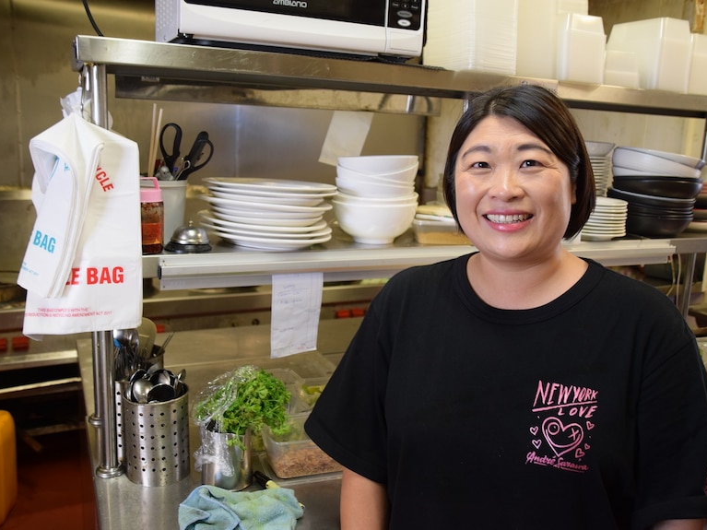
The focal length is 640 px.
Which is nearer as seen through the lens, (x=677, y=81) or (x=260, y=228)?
(x=260, y=228)

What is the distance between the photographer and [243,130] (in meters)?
3.73

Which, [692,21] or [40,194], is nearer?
[40,194]

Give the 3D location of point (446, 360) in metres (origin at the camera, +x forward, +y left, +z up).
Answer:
(1.22, -0.18, -0.19)

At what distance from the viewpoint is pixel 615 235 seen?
81.8 inches

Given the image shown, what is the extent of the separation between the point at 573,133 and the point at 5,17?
3.07 m

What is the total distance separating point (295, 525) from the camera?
1.41 meters

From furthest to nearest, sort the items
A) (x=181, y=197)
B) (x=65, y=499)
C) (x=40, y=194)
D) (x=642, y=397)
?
(x=65, y=499) → (x=181, y=197) → (x=40, y=194) → (x=642, y=397)

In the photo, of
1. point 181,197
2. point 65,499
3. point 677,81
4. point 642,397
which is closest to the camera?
point 642,397

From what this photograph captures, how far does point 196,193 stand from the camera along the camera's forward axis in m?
3.50

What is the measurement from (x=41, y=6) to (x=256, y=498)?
2.89 metres

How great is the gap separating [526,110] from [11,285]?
2803 millimetres

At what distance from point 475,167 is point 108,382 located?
3.23 ft

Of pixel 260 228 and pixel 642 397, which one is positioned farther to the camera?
pixel 260 228

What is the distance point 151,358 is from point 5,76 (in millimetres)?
2288

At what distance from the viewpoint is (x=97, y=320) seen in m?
1.37

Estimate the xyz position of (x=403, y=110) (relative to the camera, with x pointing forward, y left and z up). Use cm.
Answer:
(210, -16, 51)

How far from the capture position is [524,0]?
1950 mm

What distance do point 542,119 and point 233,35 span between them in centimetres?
76

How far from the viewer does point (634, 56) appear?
213 cm

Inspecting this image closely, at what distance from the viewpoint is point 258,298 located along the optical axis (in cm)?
351

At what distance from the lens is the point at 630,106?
2232 millimetres

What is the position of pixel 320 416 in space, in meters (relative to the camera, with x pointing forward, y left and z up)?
(1.33, 0.07, -0.31)
